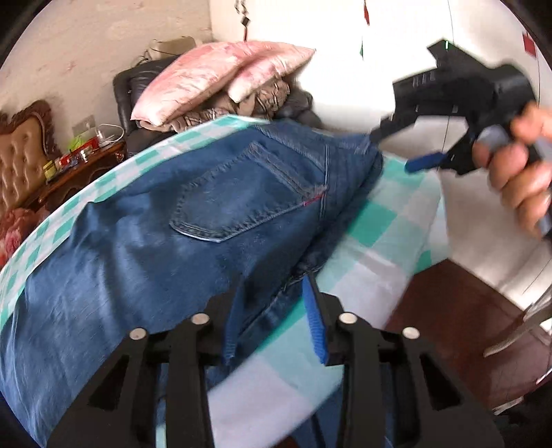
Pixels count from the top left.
Kindly provide the distance between the blue jeans seen at (145, 241) and the checked tablecloth seen at (386, 221).
A: 104 mm B: 52 mm C: 210 mm
C: 210 mm
Kindly provide the distance between point (178, 268) and point (171, 328).
A: 17 mm B: 45 mm C: 27 mm D: 10 mm
B: 45 mm
Kindly provide the distance between point (179, 273) and point (406, 133).
A: 588 mm B: 2559 mm C: 960 mm D: 1567 mm
C: 960 mm
Kindly provide the distance between point (208, 352) and point (234, 391).
A: 50 mm B: 84 mm
A: 50 mm
From where this photo was taken, how far away is point (184, 139)?
A: 307 mm B: 438 mm
B: 438 mm
Tell me the distance from the viewpoint to point (179, 273).
A: 134 mm B: 74 mm
A: 134 mm
Could you estimate how far the blue jeans seen at (145, 241) is from the camera?
A: 607 mm B: 81 mm C: 158 mm D: 310 mm
C: 158 mm
